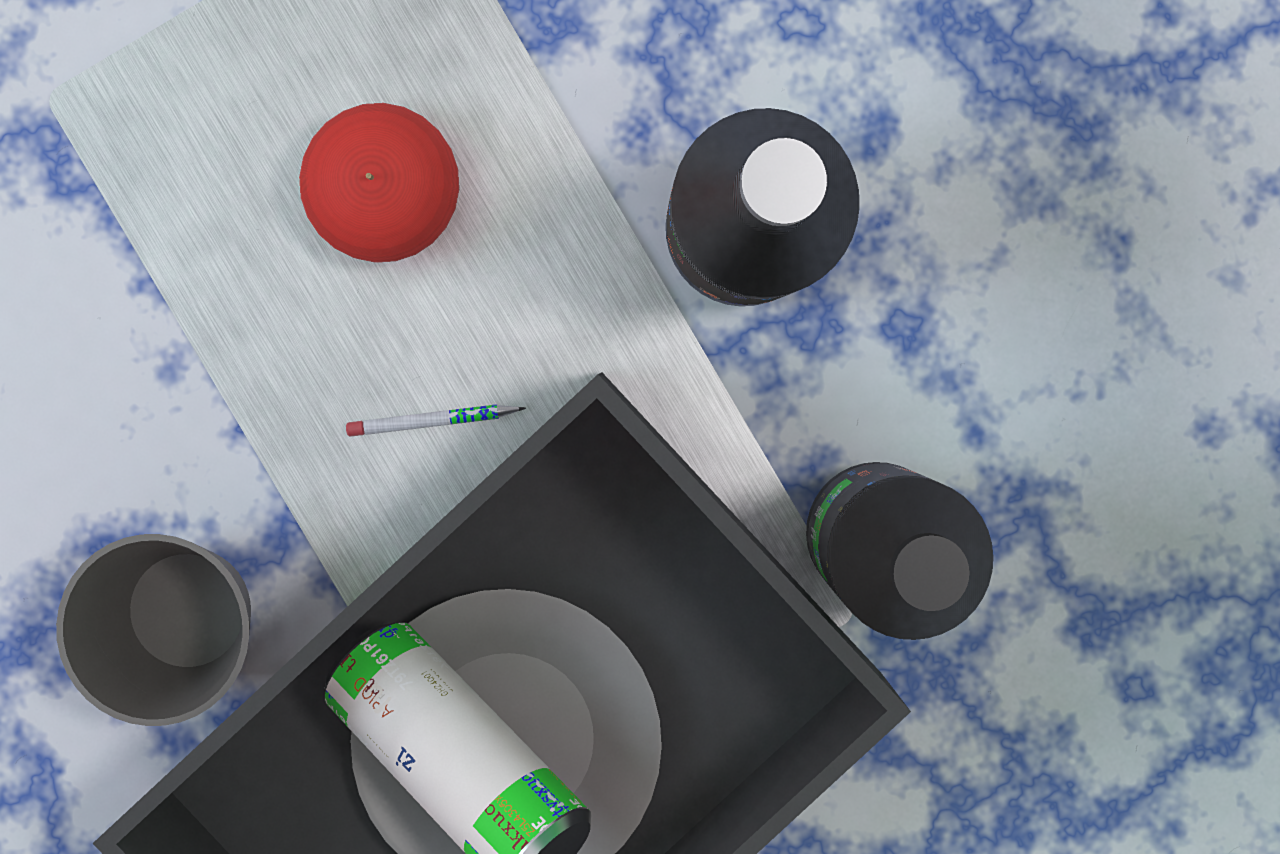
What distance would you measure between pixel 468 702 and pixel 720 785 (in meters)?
0.148

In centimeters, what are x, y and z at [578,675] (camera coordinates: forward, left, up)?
(109.3, 3.0, -12.0)

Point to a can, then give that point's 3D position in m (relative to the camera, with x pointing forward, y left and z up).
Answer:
(451, 748), at (1.008, 0.084, -0.143)

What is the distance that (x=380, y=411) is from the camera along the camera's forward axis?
1099mm

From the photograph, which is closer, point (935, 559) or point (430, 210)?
point (935, 559)

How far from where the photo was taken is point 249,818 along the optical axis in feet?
3.615

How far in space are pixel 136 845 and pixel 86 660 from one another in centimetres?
9.2

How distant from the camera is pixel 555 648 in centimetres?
109.1

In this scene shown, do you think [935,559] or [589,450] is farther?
[589,450]

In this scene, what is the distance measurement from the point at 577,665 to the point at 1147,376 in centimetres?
31.0

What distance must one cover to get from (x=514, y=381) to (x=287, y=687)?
0.185 m

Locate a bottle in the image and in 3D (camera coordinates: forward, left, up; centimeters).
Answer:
[900, 549], at (90.0, -10.4, -4.9)

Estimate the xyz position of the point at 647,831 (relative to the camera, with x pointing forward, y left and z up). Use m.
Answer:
(1.102, -0.004, -0.197)

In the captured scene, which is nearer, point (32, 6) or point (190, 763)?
point (190, 763)

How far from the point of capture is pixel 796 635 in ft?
3.607

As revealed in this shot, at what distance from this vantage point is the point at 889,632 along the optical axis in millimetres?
955

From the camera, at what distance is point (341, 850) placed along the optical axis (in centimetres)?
110.3

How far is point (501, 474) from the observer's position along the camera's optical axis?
3.214 ft

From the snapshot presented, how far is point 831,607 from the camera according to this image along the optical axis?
110.2cm
